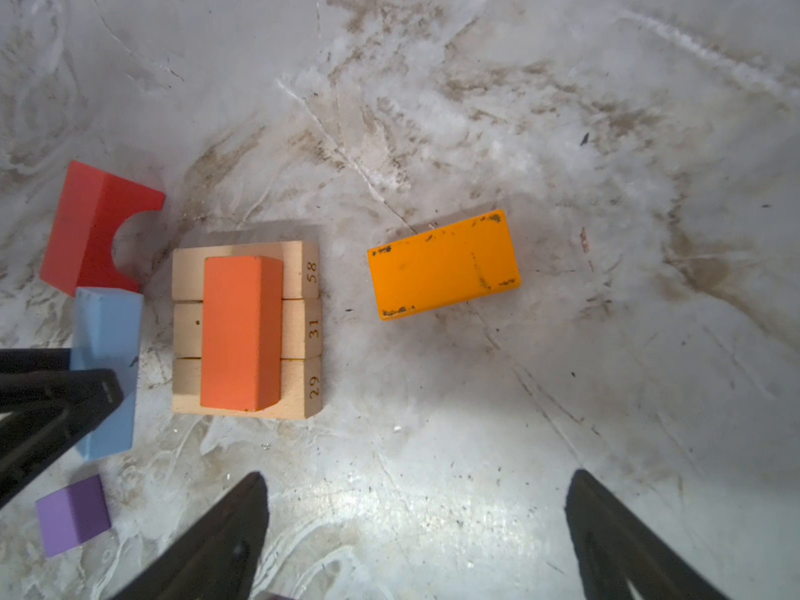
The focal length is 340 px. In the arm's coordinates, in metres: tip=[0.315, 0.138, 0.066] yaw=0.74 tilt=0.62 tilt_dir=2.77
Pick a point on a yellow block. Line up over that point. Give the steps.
Yellow block: pixel (450, 265)
Going straight down, the gripper lands at: (451, 432)
Gap right in the picture ≈ 0.004 m
Gap up in the picture ≈ 0.065 m
Picture right, in the arm's axes = (cos(yaw), sin(yaw)) = (cos(0.74), sin(0.74)) = (0.738, 0.674)
Picture up, in the arm's axes = (-sin(yaw), cos(yaw)) = (-0.674, 0.738)
Move = gap right × picture right + gap up × picture up = 0.004 × (0.738, 0.674) + 0.065 × (-0.674, 0.738) = (-0.041, 0.051) m
New position = tip + move = (0.315, 0.138) + (-0.041, 0.051) = (0.274, 0.189) m
Length of the move = √((-0.041)² + 0.051²) = 0.065 m
Already lined up (within 0.02 m)? 0.065 ≥ 0.02, so no
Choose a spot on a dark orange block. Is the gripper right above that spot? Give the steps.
Dark orange block: pixel (243, 280)
Going straight down, the gripper lands at: (451, 432)
Gap right in the picture ≈ -0.081 m
Gap up in the picture ≈ 0.061 m
Picture right, in the arm's axes = (cos(yaw), sin(yaw)) = (cos(0.74), sin(0.74)) = (0.738, 0.674)
Picture up, in the arm's axes = (-sin(yaw), cos(yaw)) = (-0.674, 0.738)
Move = gap right × picture right + gap up × picture up = -0.081 × (0.738, 0.674) + 0.061 × (-0.674, 0.738) = (-0.101, -0.010) m
New position = tip + move = (0.315, 0.138) + (-0.101, -0.010) = (0.214, 0.128) m
Length of the move = √((-0.101)² + (-0.010)²) = 0.101 m
Lined up (within 0.02 m)? 0.101 ≥ 0.02, so no
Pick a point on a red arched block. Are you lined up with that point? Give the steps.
Red arched block: pixel (100, 198)
Going straight down, the gripper lands at: (451, 432)
Gap right in the picture ≈ -0.164 m
Gap up in the picture ≈ 0.101 m
Picture right, in the arm's axes = (cos(yaw), sin(yaw)) = (cos(0.74), sin(0.74)) = (0.738, 0.674)
Picture up, in the arm's axes = (-sin(yaw), cos(yaw)) = (-0.674, 0.738)
Move = gap right × picture right + gap up × picture up = -0.164 × (0.738, 0.674) + 0.101 × (-0.674, 0.738) = (-0.189, -0.036) m
New position = tip + move = (0.315, 0.138) + (-0.189, -0.036) = (0.126, 0.102) m
Length of the move = √((-0.189)² + (-0.036)²) = 0.192 m
Lined up (within 0.02 m)? 0.192 ≥ 0.02, so no
